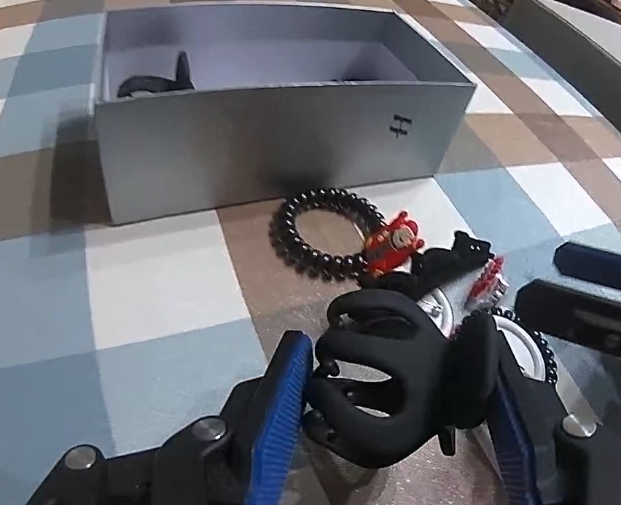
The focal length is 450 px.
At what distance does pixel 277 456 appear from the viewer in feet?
0.270

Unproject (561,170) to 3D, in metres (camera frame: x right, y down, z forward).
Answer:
(0.184, -0.061, 0.292)

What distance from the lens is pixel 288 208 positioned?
0.208m

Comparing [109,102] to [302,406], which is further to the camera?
[109,102]

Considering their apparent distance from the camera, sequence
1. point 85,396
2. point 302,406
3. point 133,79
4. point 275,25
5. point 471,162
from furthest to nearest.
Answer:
1. point 471,162
2. point 275,25
3. point 133,79
4. point 85,396
5. point 302,406

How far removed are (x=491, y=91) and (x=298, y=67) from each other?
0.186m

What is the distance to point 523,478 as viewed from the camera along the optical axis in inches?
2.56

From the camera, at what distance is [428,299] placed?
193mm

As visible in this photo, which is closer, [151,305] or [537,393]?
[537,393]

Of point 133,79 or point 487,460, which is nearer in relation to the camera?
point 487,460

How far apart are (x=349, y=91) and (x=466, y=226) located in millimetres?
101

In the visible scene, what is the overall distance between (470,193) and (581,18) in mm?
489

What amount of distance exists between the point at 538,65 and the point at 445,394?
0.466 meters

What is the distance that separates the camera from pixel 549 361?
17.5cm

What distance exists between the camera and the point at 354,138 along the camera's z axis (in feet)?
0.678

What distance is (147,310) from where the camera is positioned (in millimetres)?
170

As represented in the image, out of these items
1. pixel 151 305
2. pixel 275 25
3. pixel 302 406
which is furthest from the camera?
pixel 275 25

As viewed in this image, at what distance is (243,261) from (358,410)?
108 mm

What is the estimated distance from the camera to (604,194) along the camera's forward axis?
0.286 meters

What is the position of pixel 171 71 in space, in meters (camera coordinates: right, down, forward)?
(-0.084, -0.102, 0.237)

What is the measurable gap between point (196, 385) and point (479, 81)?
0.343 metres

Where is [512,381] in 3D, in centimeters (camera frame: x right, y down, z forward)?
(4.2, 2.8, 8.7)

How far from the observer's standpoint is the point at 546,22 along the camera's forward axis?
476 mm
